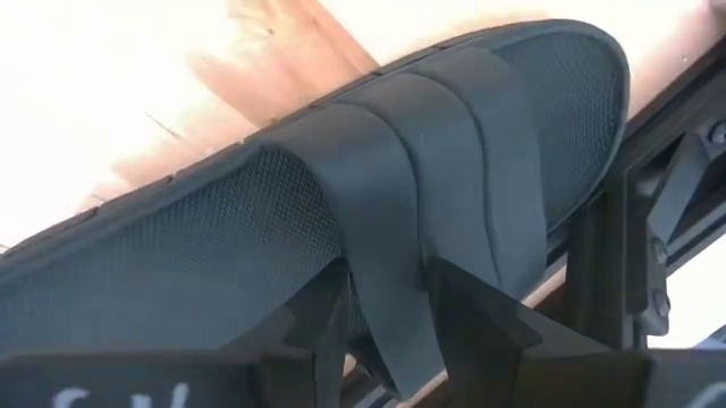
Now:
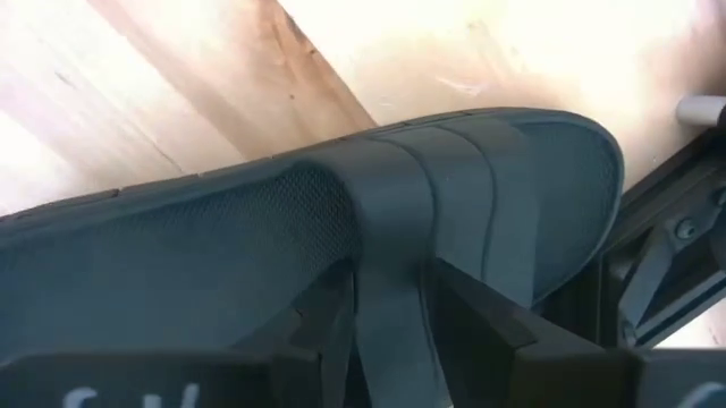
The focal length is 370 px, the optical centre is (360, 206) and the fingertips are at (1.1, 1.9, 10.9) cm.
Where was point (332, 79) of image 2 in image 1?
[311, 4]
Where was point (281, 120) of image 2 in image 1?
[268, 66]
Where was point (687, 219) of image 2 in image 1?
[722, 121]
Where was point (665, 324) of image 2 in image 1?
[697, 239]
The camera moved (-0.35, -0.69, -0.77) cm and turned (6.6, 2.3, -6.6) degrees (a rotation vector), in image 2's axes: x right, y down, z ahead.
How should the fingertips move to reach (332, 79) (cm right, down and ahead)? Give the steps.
In image 1: (311, 4)
Lens distortion: small, but there's too little parallax to triangulate reliably
Estimated depth ~ 13.7 cm
Right of the camera = (x - centre x) * depth / focal length = (332 - 360) * 13.7 / 370 = -1.0 cm
Down from the camera = (y - centre y) * depth / focal length = (79 - 206) * 13.7 / 370 = -4.7 cm
From the fingertips = (right, down, depth) - fingertips = (-1.0, -4.7, 13.7) - (1.1, 1.9, 10.9) = (-2.1, -6.6, 2.8) cm
Is that point where the fingertips would close? no
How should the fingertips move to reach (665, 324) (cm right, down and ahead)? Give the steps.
In image 1: (697, 239)
Lens distortion: small
Without the rotation = (697, 239) rotated by (-6.6, -2.3, 6.6) degrees = (670, 318)
Disparity in y = 318 - 324 = -6 px, too small to triangulate
Estimated depth ~ 17.8 cm
Right of the camera ~ 14.9 cm
Down from the camera ~ 5.8 cm
From the fingertips = (right, down, depth) - fingertips = (14.9, 5.8, 17.8) - (1.1, 1.9, 10.9) = (13.8, 3.9, 6.9) cm
Is that point where the fingertips would close? no
